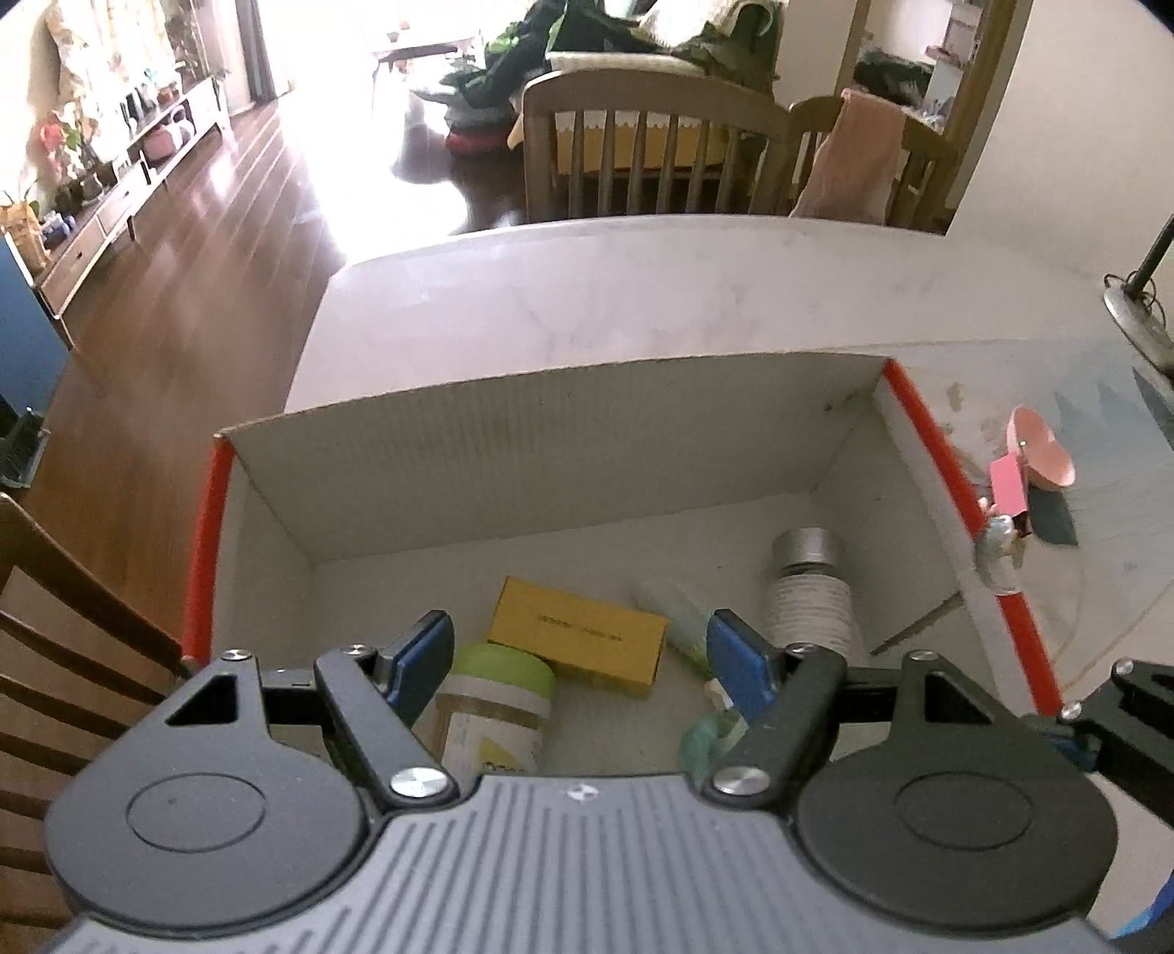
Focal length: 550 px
The camera is separated from the cardboard box at (593, 641) by 8.3 inches.
The estimate for the length of the cardboard box at (593, 641) is 2.7 inches.
The span of the cardboard box at (593, 641) from edge to edge is 1.2 inches.
